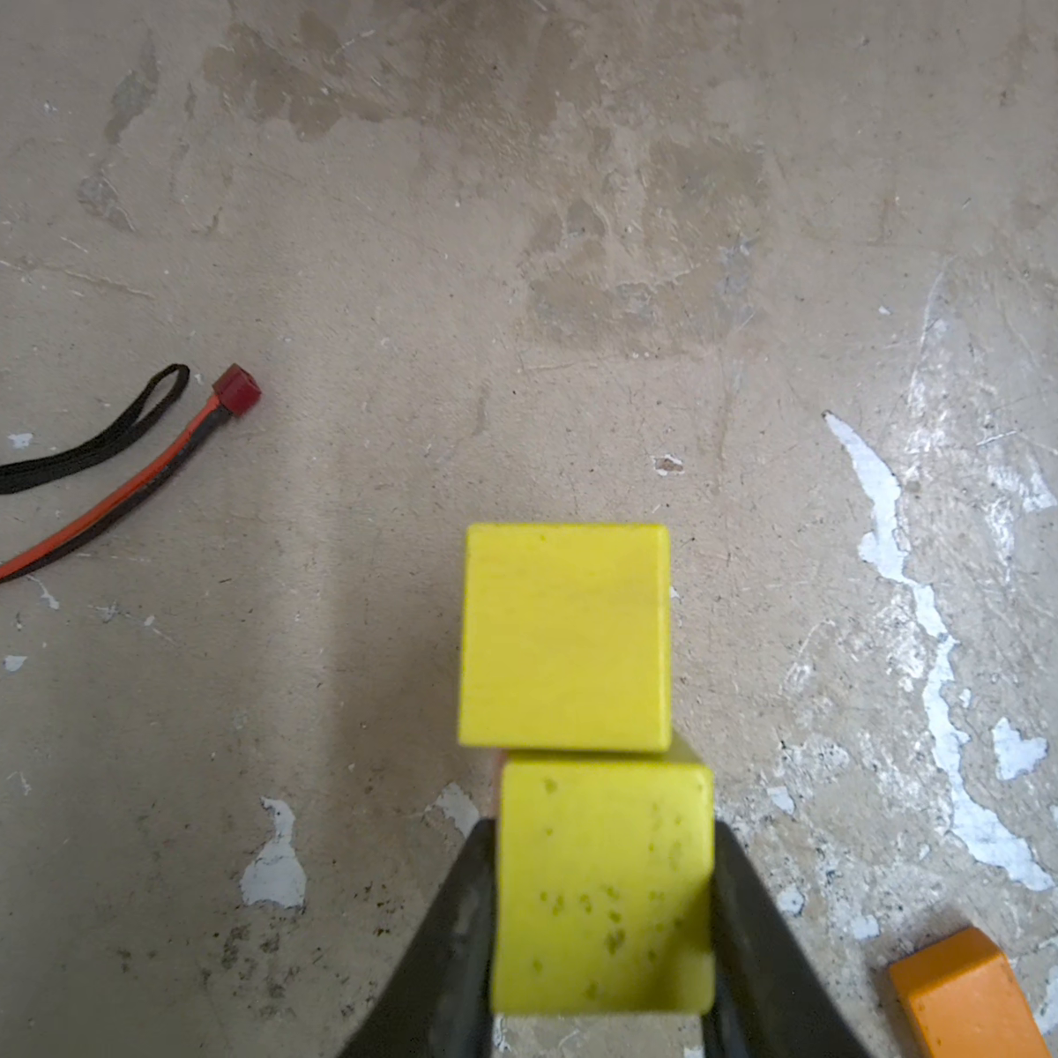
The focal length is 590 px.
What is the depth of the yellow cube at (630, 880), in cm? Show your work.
Actual size: about 2.8 cm
Opposite edges: (496, 880), (709, 881)
Apparent size = sqrt((709 - 496)^2 + (881 - 880)^2) = 213 px
Depth = focal length * actual size / apparent size = 590 * 2.8 / 213 = 7.8 cm
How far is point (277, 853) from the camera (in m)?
0.185
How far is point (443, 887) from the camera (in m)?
0.078
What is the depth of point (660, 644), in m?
0.083
